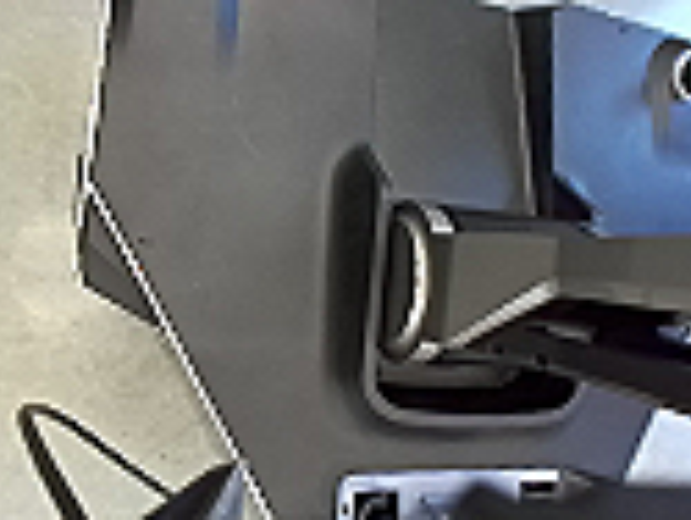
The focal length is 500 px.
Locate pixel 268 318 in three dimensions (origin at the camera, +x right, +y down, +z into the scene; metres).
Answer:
(-0.061, 0.046, 0.393)

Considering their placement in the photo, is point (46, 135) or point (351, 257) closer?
point (351, 257)

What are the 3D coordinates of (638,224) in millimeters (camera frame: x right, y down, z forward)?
(299, -37, 533)

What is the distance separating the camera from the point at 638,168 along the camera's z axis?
21.23 inches

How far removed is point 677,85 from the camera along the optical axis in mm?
557

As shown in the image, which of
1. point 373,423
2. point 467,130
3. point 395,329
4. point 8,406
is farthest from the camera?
point 8,406

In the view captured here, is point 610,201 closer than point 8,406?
Yes

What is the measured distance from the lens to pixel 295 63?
42.5 centimetres

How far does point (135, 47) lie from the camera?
0.384 metres

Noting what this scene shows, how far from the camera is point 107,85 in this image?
1.230 feet

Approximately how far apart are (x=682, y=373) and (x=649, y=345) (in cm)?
3.6

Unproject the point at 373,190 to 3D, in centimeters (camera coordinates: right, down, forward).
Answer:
(2.2, -5.5, 40.2)

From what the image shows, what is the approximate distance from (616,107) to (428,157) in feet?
0.698

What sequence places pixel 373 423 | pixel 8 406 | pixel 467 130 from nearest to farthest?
pixel 373 423 → pixel 467 130 → pixel 8 406

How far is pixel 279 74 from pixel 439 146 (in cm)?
17.2

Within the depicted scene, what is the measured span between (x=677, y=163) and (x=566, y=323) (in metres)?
0.379

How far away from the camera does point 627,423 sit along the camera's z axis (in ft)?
1.644

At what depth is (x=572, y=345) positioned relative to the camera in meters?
0.271

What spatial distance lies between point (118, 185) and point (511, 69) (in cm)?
41.3

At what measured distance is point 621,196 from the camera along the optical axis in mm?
528

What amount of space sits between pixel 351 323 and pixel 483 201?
0.641ft

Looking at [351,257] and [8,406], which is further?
[8,406]

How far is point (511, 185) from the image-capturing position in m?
0.518
